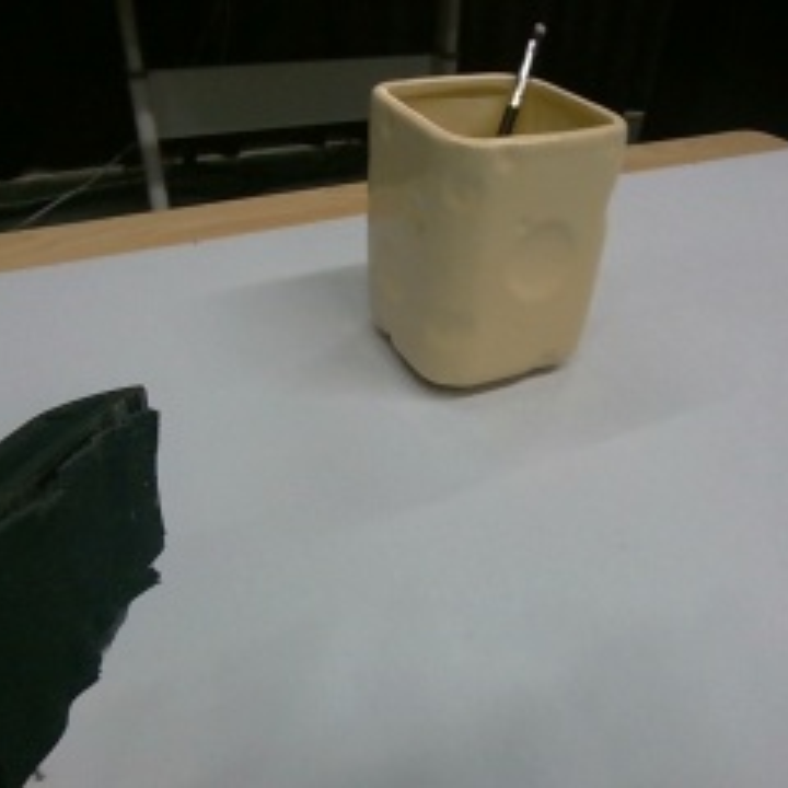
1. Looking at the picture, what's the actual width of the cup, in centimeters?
10
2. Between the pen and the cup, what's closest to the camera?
cup
